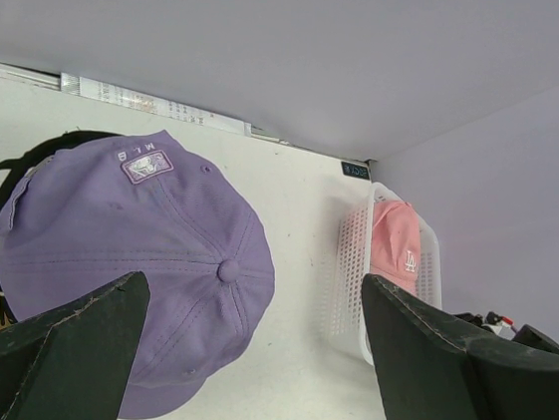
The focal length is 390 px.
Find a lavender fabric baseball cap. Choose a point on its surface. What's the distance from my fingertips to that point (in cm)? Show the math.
Where the fingertips would meet: at (253, 282), depth ≈ 14.9 cm
Lavender fabric baseball cap: at (114, 207), depth ≈ 22.6 cm
Ahead = object depth - fingertip depth = 22.6 - 14.9 = 7.7 cm
Right of the fingertips ≈ -8.3 cm
Down from the fingertips ≈ -3.5 cm
Straight-line distance = sqrt(ahead^2 + right^2 + down^2) = sqrt(7.7^2 + (-8.3)^2 + (-3.5)^2) = 11.9 cm
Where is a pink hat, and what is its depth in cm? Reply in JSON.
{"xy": [396, 249], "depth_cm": 75.0}
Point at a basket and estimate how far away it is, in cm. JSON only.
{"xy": [347, 326], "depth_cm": 67.4}
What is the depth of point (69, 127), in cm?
48.8
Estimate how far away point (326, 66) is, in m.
0.587
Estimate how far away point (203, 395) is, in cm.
52.0
